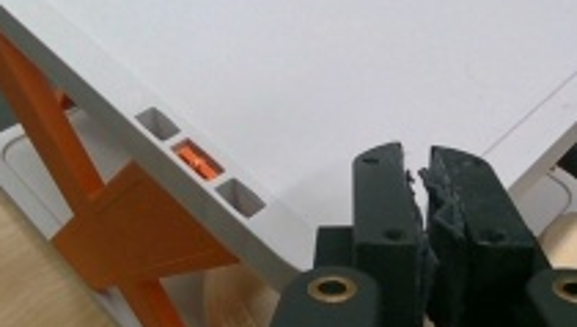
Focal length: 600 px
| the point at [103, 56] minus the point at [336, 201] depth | 2.8 cm. |
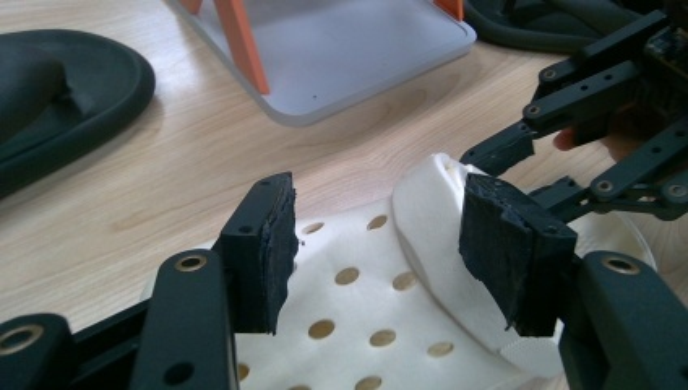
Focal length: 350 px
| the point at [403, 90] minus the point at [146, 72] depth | 7.0 cm. |
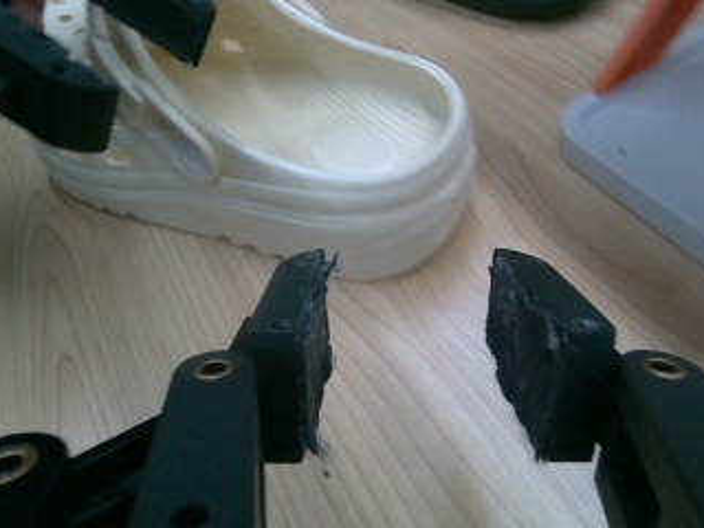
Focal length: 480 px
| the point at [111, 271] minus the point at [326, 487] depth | 7.2 cm. |
